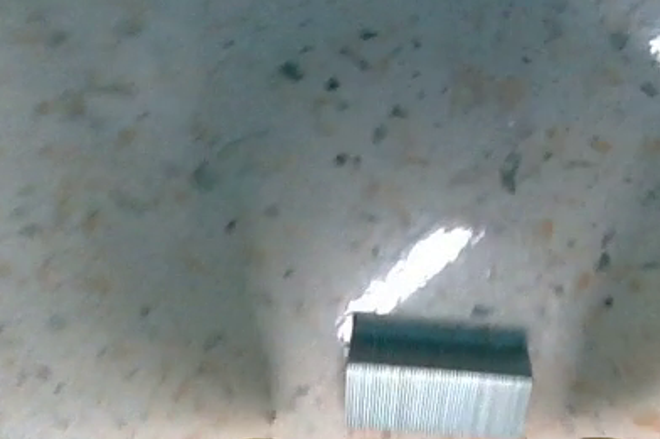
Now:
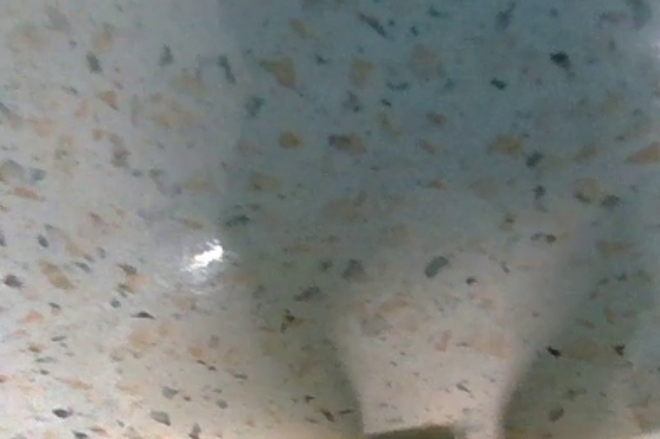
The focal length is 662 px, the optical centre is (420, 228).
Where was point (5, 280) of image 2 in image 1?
out of view
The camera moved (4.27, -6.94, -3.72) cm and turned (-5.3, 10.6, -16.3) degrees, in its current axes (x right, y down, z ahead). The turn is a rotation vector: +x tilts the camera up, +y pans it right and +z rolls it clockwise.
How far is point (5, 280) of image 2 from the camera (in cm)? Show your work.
Match in image 1: out of view, so can't triangulate
Depth by eye ≈ 7.8 cm
